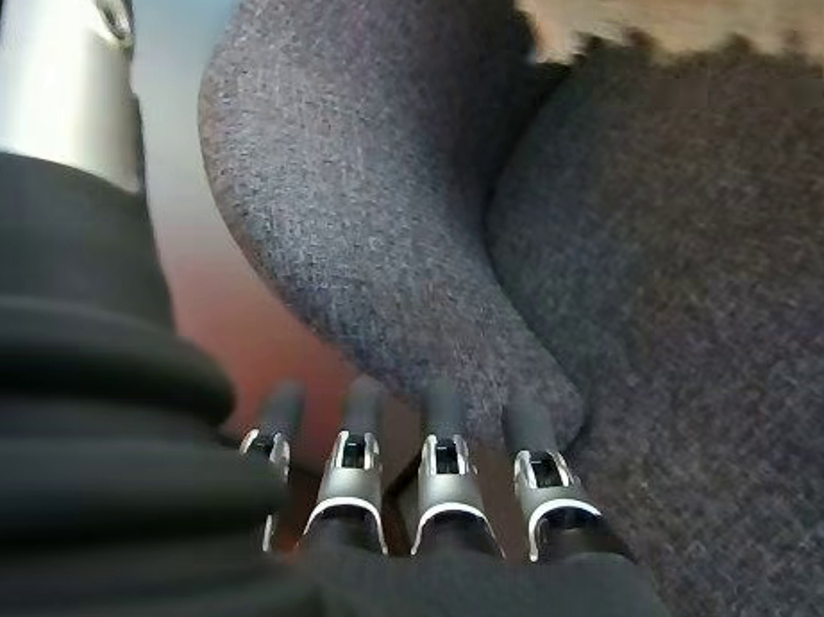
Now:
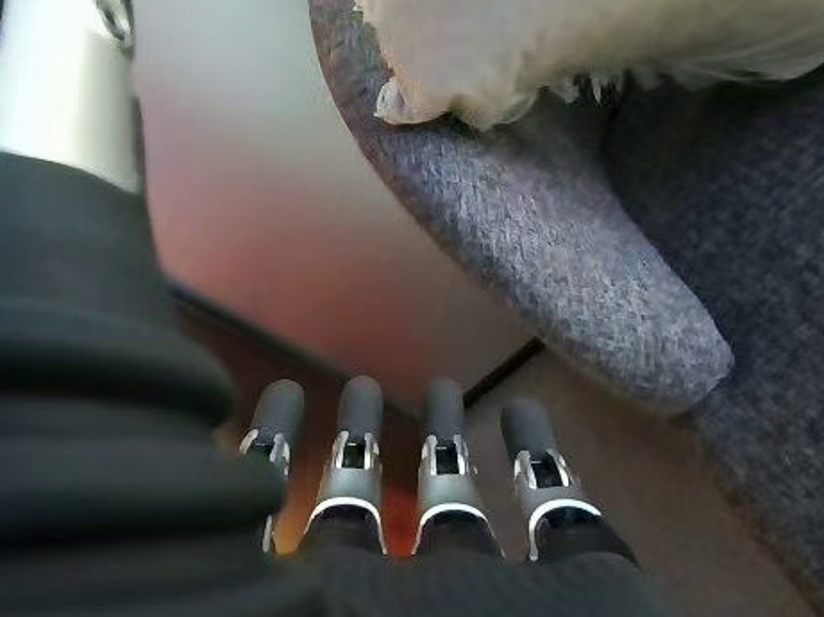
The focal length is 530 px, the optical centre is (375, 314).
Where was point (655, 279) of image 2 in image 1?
[513, 345]
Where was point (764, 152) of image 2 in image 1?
[595, 226]
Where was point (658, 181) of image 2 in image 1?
[524, 254]
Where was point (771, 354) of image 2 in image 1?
[612, 401]
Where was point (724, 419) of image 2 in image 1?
[583, 462]
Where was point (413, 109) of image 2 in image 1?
moved
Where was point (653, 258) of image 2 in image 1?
[515, 326]
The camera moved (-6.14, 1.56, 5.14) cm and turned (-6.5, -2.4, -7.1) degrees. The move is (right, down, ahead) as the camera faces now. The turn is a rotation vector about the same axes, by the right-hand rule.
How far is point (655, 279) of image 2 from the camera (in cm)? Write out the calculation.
Match in image 1: (513, 345)
Lens distortion: small
Without the rotation = (513, 345) rotated by (6.5, 2.4, 7.1) degrees = (535, 303)
Disparity in x = 535 − 655 = -120 px
Pixels from centre = 535 − 375 = 160 px
Depth = (focal length × move right − pixels from centre × move ahead) ÷ disparity = (530 × (-6.14) − 160 × 5.14) ÷ (-120) = (-3254.2 − 822.4) ÷ (-120) = -4076.6 ÷ (-120) = 34.0 cm
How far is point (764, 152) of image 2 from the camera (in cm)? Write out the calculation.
Match in image 1: (595, 226)
Lens distortion: small
Without the rotation = (595, 226) rotated by (6.5, 2.4, 7.1) degrees = (640, 191)
Disparity in x = 640 − 764 = -124 px
Pixels from centre = 640 − 375 = 265 px
Depth = (focal length × move right − pixels from centre × move ahead) ÷ disparity = (530 × (-6.14) − 265 × 5.14) ÷ (-124) = (-3254.2 − 1362.1) ÷ (-124) = -4616.3 ÷ (-124) = 37.2 cm
